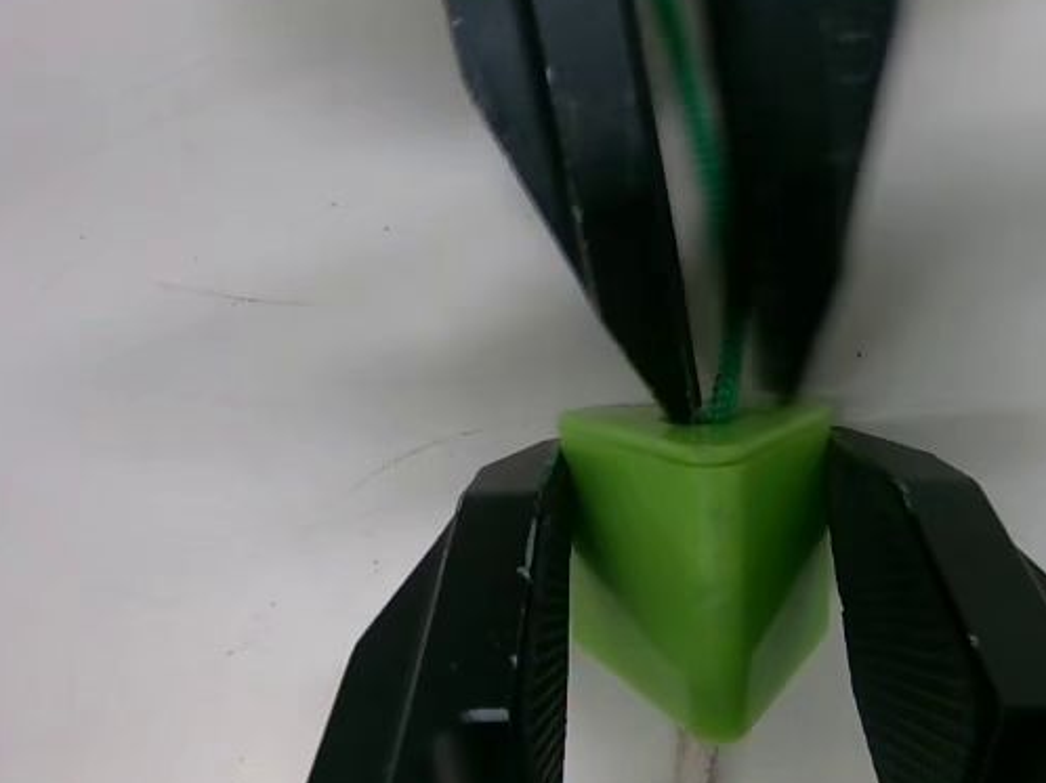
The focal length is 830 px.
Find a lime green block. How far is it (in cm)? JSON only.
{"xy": [698, 565], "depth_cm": 8.0}
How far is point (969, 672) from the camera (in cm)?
5.9
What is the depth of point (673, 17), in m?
0.089
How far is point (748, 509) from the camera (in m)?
0.080
